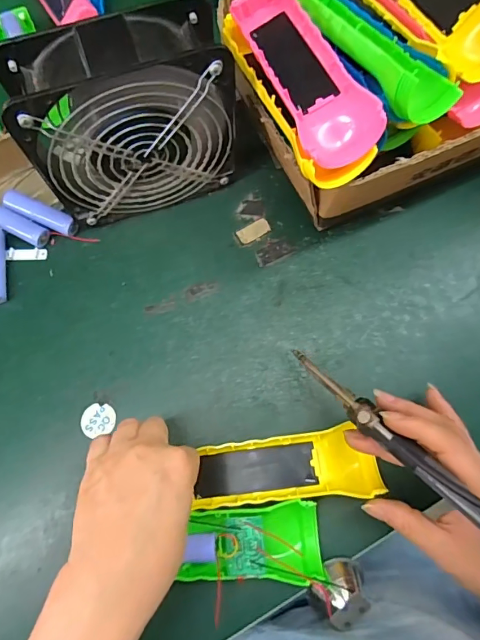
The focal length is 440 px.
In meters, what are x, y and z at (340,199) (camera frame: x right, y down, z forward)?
(0.076, -0.091, 0.324)

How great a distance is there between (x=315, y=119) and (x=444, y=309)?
19.1cm

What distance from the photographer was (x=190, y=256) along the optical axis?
38.5 centimetres

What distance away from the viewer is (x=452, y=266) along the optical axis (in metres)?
0.38

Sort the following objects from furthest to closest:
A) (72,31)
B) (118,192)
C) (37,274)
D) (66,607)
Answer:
(37,274) > (118,192) > (72,31) > (66,607)

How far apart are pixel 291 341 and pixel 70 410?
0.19 meters

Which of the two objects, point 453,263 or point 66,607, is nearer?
point 66,607

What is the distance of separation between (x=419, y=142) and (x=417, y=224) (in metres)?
0.07

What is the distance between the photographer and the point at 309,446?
0.33 m

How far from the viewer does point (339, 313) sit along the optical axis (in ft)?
1.21

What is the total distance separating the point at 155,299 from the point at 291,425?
6.10 inches

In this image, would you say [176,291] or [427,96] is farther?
[176,291]

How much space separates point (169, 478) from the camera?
24.8 cm

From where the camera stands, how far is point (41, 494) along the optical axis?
0.34 metres

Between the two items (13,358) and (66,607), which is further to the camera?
(13,358)

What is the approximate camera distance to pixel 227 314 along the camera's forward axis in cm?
37.2

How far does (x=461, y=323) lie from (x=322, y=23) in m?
0.25

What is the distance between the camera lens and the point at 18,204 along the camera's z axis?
1.262 feet

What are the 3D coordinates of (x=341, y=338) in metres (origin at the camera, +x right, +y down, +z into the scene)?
(0.084, 0.015, 0.362)

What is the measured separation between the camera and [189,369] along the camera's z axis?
0.36 metres

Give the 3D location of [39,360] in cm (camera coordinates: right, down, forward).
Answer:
(-16.9, 3.4, 37.0)

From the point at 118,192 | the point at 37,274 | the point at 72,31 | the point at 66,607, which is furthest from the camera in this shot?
the point at 37,274

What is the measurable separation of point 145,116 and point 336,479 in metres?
0.29
